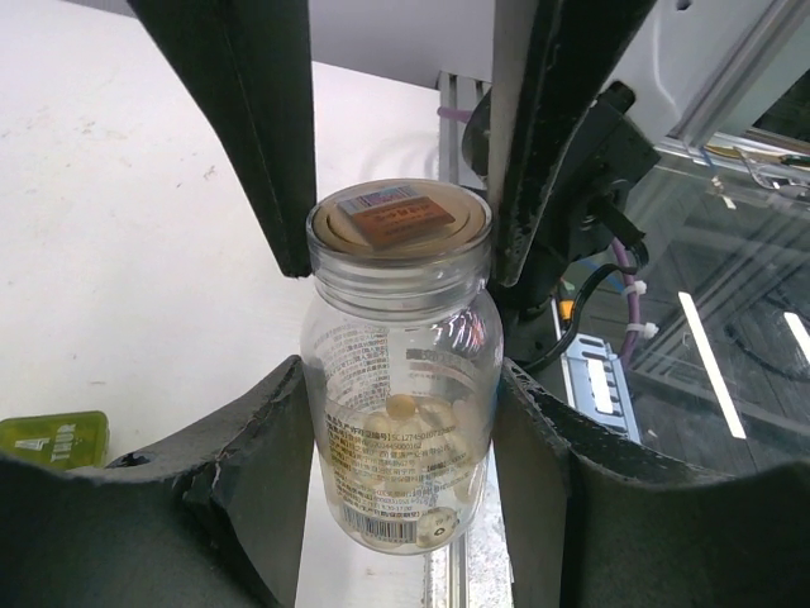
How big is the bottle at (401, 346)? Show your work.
Actual size ≈ 9.9 cm
Opposite edges: (401, 180), (401, 554)
Size in pixels = 554 − 180 = 374 px
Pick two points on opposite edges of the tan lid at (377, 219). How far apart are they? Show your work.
Actual size ≈ 3.7 cm
Opposite edges: (310, 219), (490, 219)
Size in pixels = 490 − 310 = 180 px
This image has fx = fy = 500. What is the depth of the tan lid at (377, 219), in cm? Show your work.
Distance from the camera = focal length × actual size ÷ size in pixels = 500 × 3.7 ÷ 180 = 10.3 cm
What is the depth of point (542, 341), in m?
0.317
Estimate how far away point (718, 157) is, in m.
0.551
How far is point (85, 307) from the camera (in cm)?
26.4
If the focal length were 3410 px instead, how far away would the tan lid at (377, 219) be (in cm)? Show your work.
Distance from the camera = focal length × actual size ÷ size in pixels = 3410 × 3.7 ÷ 180 = 70.1 cm
